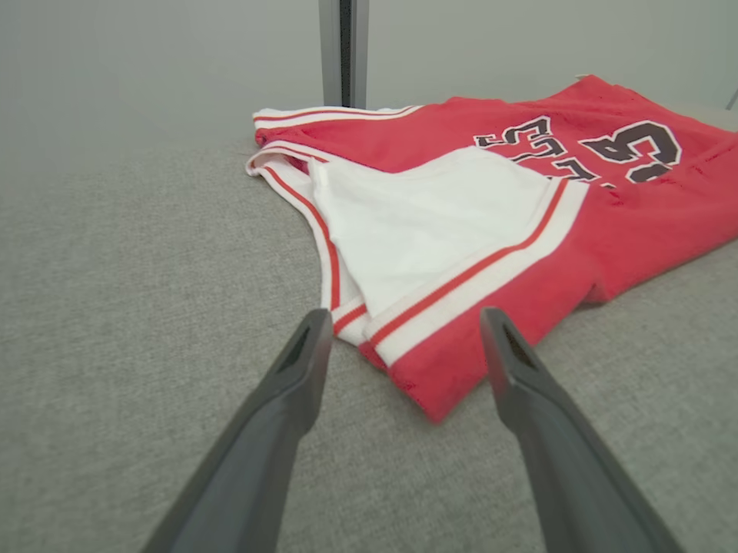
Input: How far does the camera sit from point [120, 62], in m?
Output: 0.495 m from the camera.
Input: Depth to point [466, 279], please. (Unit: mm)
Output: Maybe 138 mm.
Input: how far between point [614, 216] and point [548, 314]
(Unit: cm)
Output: ~7.8 cm
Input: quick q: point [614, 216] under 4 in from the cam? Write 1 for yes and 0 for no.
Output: 0
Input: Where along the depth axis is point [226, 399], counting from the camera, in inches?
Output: About 4.7 in from the camera.
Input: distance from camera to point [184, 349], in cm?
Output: 13.3 cm or so.
